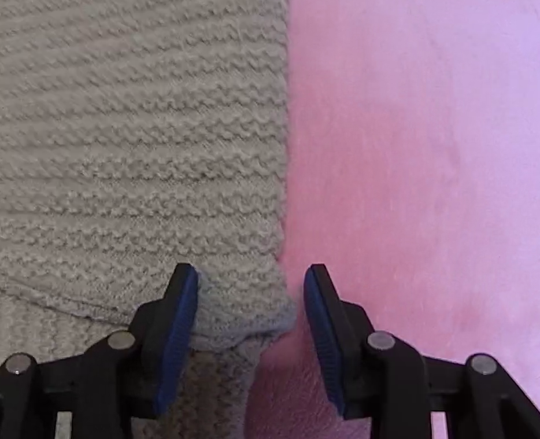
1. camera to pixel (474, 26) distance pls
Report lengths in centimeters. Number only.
17.6
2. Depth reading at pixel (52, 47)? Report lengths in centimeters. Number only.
12.7
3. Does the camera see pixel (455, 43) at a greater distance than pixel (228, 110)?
Yes
